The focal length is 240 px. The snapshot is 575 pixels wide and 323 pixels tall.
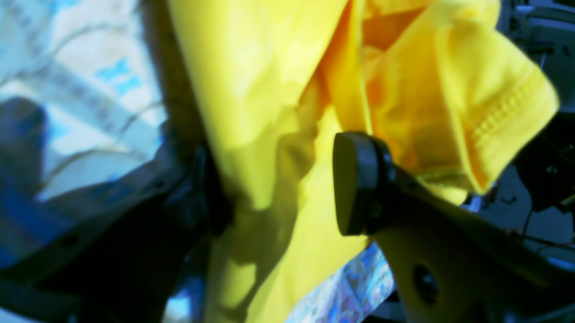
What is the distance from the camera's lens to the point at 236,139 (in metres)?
0.086

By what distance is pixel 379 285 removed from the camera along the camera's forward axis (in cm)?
31.6

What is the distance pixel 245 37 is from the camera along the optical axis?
78 mm

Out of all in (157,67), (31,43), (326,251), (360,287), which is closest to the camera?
(31,43)

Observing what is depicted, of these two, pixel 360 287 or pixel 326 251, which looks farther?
pixel 360 287

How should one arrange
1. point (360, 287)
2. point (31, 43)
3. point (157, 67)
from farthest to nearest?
point (360, 287) → point (157, 67) → point (31, 43)

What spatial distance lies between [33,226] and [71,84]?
0.047 m

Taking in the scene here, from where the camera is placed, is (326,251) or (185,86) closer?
(185,86)

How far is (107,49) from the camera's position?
0.081 meters

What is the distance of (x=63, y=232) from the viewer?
0.265ft

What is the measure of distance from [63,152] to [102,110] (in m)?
0.018

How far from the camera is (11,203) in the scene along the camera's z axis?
0.071 meters

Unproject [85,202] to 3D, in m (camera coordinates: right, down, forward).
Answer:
(-0.072, 0.014, 0.084)

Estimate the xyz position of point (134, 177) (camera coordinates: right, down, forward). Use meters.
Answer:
(-0.061, 0.005, 0.094)

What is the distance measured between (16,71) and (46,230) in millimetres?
49

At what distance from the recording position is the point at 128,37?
85mm

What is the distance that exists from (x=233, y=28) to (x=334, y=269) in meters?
0.184

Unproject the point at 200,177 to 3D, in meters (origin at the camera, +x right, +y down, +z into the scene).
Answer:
(-0.031, 0.005, 0.081)

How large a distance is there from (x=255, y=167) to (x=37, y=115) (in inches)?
2.66

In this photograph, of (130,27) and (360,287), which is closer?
(130,27)

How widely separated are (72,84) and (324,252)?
0.168 metres

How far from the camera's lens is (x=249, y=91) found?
8.3 cm

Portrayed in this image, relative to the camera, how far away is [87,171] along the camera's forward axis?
83 mm
